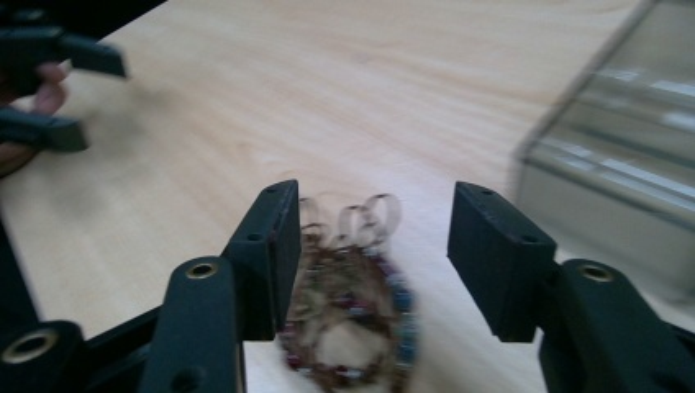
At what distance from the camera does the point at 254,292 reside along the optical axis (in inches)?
2.89

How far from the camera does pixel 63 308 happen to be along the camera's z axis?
183 millimetres

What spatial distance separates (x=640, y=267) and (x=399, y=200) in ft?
0.323

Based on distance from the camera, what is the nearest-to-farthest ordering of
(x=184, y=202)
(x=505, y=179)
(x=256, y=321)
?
(x=256, y=321) < (x=505, y=179) < (x=184, y=202)

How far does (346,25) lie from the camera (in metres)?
0.302

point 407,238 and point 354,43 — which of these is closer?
point 407,238

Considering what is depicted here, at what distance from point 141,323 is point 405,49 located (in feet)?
0.808

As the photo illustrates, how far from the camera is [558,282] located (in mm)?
70

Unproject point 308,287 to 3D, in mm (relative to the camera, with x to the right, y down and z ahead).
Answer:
(-17, 40, 157)

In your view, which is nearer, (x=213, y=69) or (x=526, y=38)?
(x=526, y=38)

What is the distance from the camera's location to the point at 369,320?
0.143 metres

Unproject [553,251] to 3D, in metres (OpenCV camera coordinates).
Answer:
(0.041, 0.011, 0.071)

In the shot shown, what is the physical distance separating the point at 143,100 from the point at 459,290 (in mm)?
296

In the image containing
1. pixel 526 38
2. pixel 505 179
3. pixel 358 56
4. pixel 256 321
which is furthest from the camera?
pixel 358 56

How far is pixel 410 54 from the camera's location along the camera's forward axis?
253 mm

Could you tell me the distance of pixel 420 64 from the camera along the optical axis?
243mm

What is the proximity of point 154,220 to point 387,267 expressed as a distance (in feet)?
0.467

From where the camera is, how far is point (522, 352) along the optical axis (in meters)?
0.124

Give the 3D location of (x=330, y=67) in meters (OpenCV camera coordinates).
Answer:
(-0.012, -0.096, 0.267)

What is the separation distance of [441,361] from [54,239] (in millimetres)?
234

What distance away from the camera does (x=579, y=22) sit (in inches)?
9.21

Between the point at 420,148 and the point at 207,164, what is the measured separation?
13.5cm

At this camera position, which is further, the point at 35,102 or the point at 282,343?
the point at 35,102
